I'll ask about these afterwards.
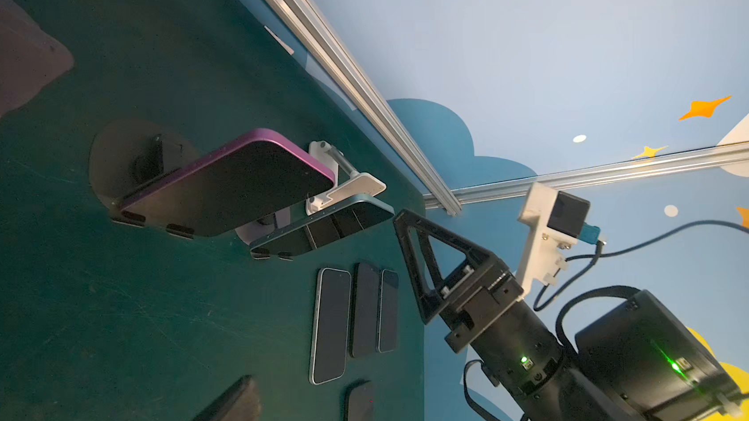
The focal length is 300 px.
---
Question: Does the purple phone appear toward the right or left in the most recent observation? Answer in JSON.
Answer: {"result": "left"}

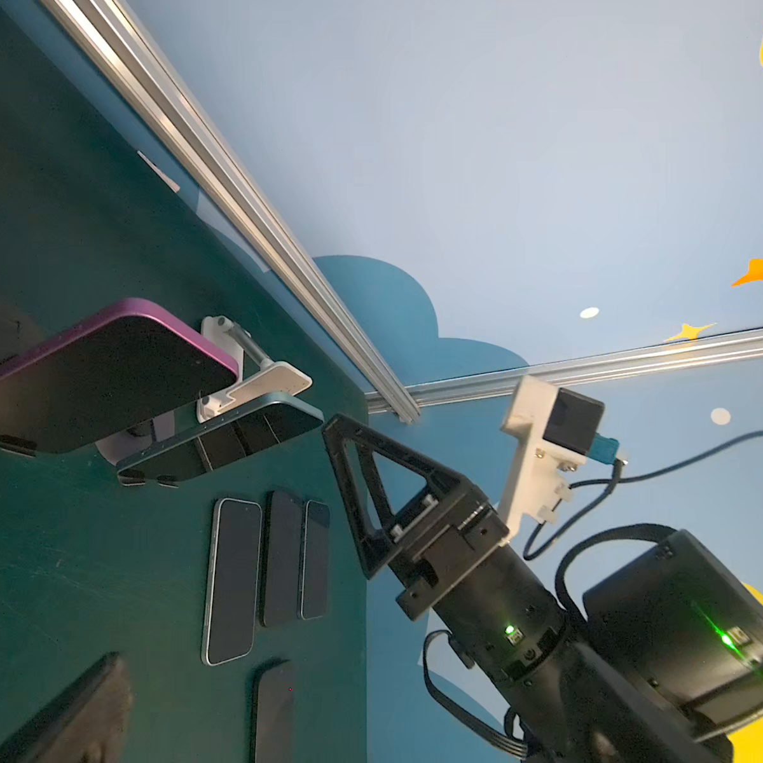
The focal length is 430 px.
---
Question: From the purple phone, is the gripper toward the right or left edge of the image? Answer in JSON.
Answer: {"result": "right"}

